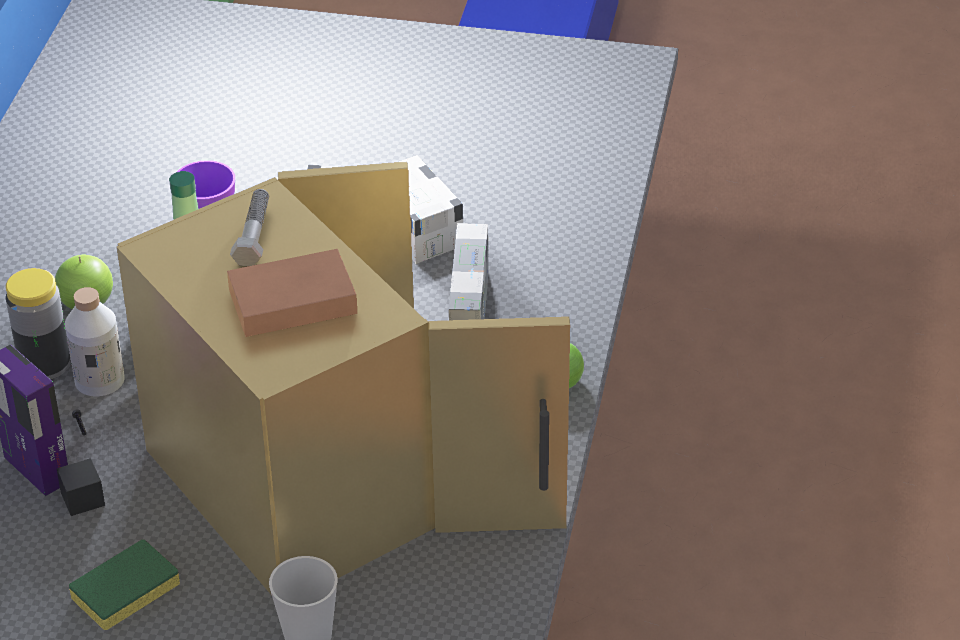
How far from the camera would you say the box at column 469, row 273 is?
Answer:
9.7 feet
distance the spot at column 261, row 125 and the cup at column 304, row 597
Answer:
3.1 feet
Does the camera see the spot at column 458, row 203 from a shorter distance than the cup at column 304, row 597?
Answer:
Nope
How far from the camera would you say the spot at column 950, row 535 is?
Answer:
11.9 feet
